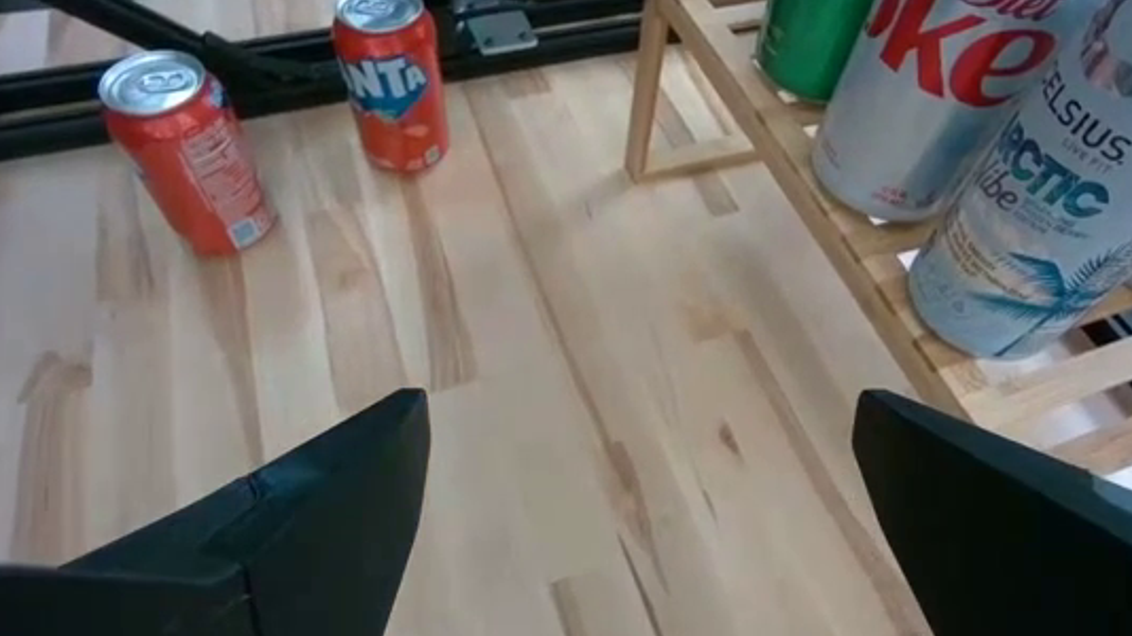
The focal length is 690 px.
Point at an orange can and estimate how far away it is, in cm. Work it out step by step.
Location: (172, 124)
Opposite edges: (138, 54), (236, 251)
Size in the image = √((236 - 138)² + (251 - 54)²) = 220 px
Actual size ≈ 12.6 cm
Distance from the camera = focal length × actual size / size in the image = 690 × 12.6 / 220 = 39.5 cm
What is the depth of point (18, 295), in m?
0.432
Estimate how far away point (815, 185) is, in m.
0.303
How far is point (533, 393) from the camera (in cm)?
42.0
